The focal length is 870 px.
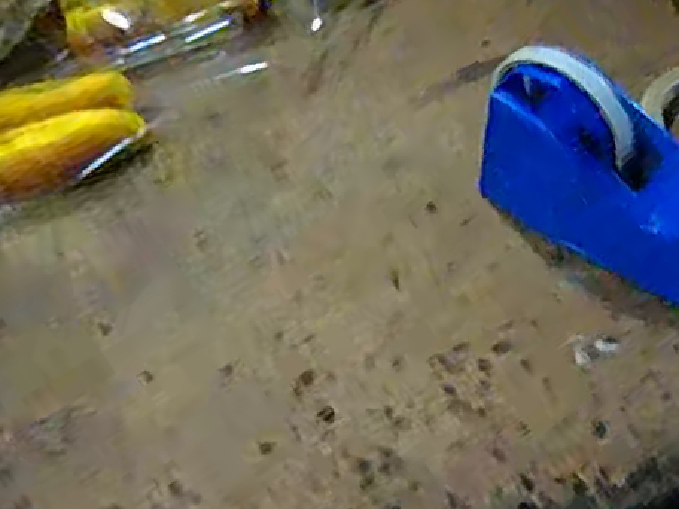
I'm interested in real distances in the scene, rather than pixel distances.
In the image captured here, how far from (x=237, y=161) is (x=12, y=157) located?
11.9 cm

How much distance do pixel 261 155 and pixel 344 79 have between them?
0.08 m

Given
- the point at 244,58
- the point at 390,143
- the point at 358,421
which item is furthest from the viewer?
the point at 244,58

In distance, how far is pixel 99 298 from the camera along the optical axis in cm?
52.5

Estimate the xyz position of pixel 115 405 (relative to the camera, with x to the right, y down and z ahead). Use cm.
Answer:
(-10.5, 7.4, 48.3)

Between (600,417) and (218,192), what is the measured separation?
266mm

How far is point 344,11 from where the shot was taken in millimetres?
617

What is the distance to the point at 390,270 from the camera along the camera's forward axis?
1.616 feet

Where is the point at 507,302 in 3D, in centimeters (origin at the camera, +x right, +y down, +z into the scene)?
(8.9, 2.6, 46.3)

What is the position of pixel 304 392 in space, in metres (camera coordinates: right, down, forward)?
(-0.014, 0.069, 0.460)

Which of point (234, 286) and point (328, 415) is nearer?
point (328, 415)

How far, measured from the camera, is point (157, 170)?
0.57m

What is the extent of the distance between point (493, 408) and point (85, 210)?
274 millimetres

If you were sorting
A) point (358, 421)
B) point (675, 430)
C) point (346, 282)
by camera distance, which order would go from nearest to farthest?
point (675, 430) → point (358, 421) → point (346, 282)

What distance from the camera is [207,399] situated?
1.546 ft

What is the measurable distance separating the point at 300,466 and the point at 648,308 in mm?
190

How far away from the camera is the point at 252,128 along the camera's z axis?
57.9cm

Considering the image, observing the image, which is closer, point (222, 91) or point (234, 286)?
point (234, 286)

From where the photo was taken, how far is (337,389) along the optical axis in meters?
0.46

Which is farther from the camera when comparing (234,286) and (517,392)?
(234,286)

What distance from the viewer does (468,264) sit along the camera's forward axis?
0.48 m

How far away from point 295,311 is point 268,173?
0.345 feet

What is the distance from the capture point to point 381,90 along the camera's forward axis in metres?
0.58
